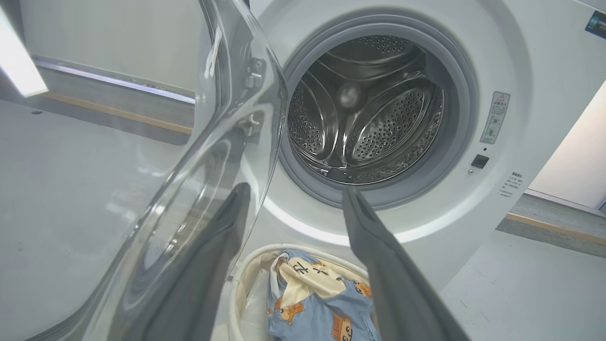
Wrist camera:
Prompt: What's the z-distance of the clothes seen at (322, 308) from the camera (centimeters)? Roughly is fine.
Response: around 39 centimeters

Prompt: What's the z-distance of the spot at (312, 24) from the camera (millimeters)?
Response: around 334 millimeters

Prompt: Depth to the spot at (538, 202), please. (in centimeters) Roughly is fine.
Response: around 125 centimeters

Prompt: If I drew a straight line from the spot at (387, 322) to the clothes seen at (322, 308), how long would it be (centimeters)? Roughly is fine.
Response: around 38 centimeters

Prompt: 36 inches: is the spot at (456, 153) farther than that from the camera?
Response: no

